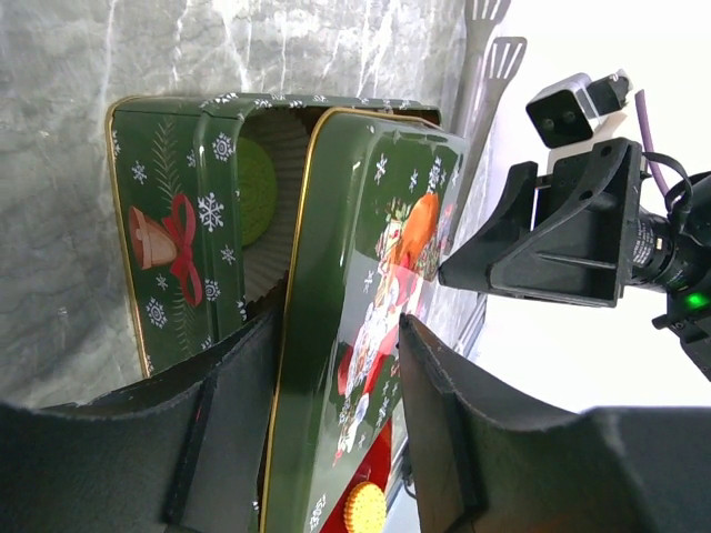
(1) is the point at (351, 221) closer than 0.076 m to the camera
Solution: no
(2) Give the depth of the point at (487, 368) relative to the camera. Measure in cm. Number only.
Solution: 89.1
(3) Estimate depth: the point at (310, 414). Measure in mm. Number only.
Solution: 143
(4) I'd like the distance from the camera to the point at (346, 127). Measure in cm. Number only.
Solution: 12.2
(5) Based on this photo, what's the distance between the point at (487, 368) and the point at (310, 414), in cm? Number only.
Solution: 81.7
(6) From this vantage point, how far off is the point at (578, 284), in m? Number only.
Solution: 0.256
